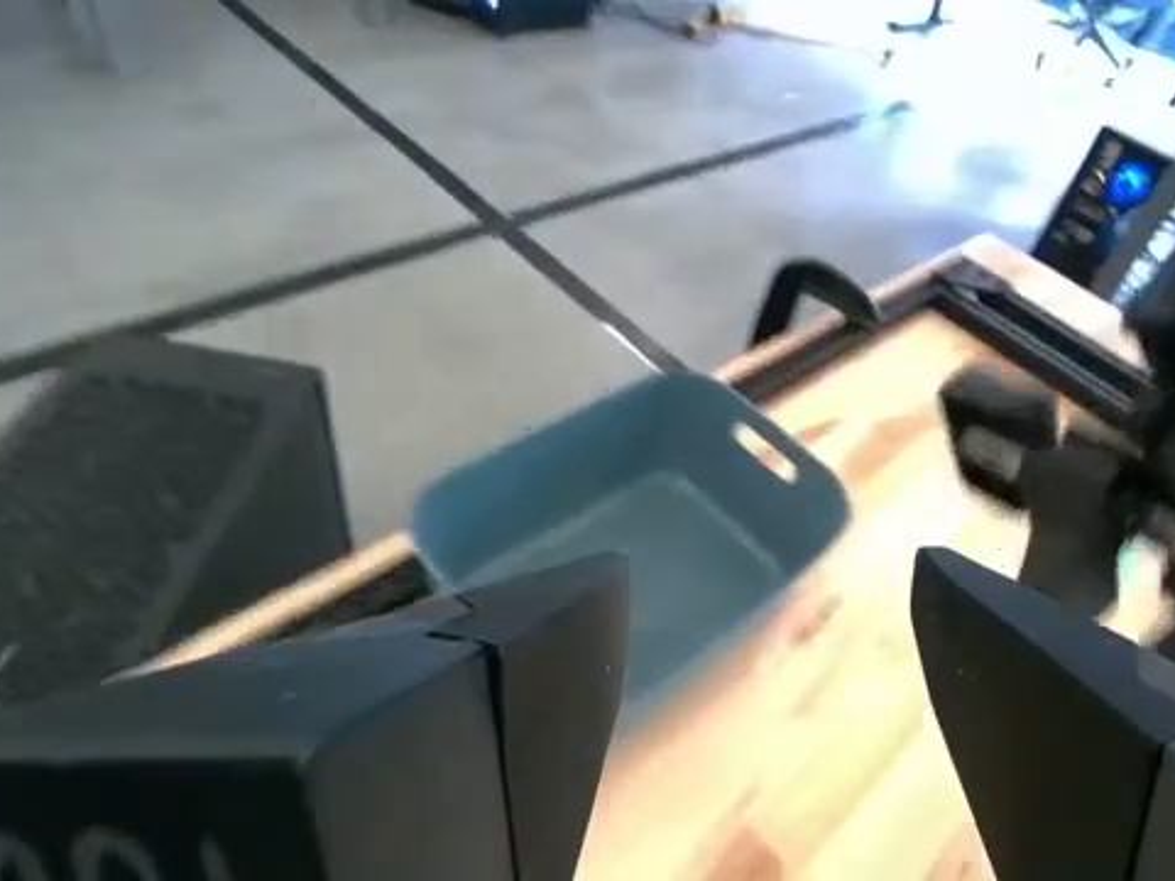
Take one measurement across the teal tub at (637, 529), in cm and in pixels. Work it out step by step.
Physical size ≈ 15.3 cm
Edge pixels: (551, 424), (724, 640)
Apparent size = √((724 - 551)² + (640 - 424)²) = 277 px
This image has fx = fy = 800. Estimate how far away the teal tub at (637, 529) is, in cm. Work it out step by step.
Depth = focal length · physical size / apparent size = 800 · 15.3 / 277 = 44.2 cm
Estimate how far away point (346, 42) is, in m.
2.78
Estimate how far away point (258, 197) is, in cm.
205.2
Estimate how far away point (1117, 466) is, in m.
0.23
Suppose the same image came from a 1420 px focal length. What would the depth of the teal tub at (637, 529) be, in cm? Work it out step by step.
Depth = focal length · physical size / apparent size = 1420 · 15.3 / 277 = 78.4 cm
